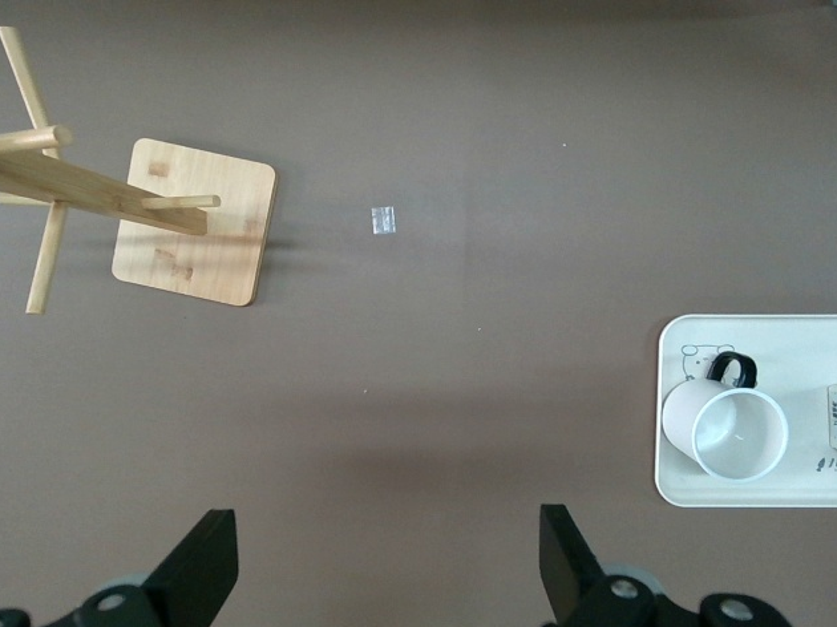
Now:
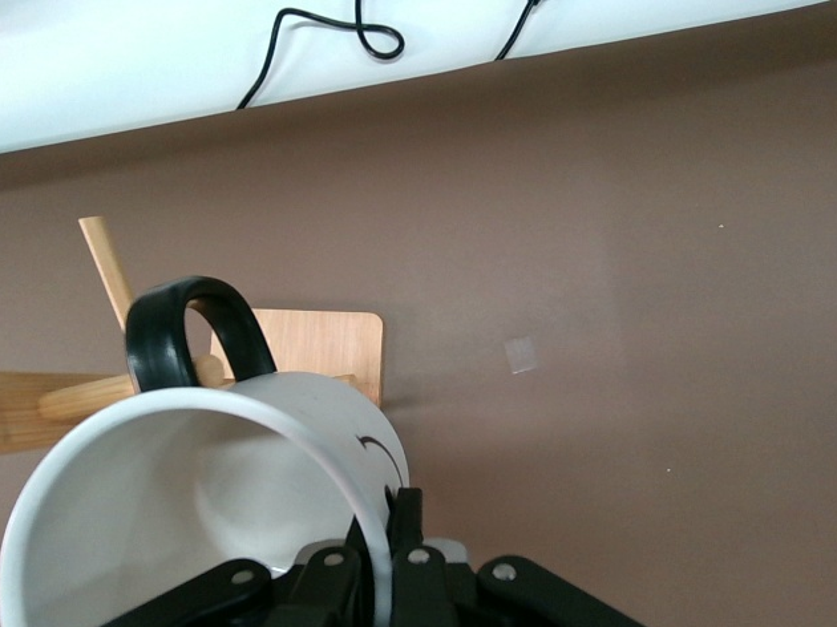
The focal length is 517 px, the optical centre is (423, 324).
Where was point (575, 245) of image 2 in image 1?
[445, 138]
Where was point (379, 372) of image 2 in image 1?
[266, 214]
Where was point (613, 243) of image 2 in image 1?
[475, 142]
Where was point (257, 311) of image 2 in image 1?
[171, 146]
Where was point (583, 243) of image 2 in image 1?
[452, 138]
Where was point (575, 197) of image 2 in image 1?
[453, 97]
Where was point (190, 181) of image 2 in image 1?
[124, 17]
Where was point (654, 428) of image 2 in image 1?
[475, 295]
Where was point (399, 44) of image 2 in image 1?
out of view
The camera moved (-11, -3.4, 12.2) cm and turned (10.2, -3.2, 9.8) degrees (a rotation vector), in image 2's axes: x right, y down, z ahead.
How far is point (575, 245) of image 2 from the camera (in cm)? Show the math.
Match in image 1: (445, 138)
Lens distortion: small
Corrected for the turn = (445, 138) rotated by (-10.2, 3.2, -9.8) degrees = (449, 233)
Disparity in x = 449 − 575 = -126 px
Pixels from centre = 449 − 423 = 26 px
Depth = (focal length × move right − pixels from centre × move ahead) ÷ disparity = (517 × (-11) − 26 × 12.2) ÷ (-126) = (-5687 − 317.2) ÷ (-126) = -6004.2 ÷ (-126) = 47.7 cm
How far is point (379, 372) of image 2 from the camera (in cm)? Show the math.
Match in image 1: (266, 214)
Lens distortion: small
Corrected for the turn = (266, 214) rotated by (-10.2, 3.2, -9.8) degrees = (291, 333)
Disparity in x = 291 − 379 = -88 px
Pixels from centre = 291 − 423 = -132 px
Depth = (focal length × move right − pixels from centre × move ahead) ÷ disparity = (517 × (-11) − (-132) × 12.2) ÷ (-88) = (-5687 − (-1610.4)) ÷ (-88) = -4076.6 ÷ (-88) = 46.3 cm
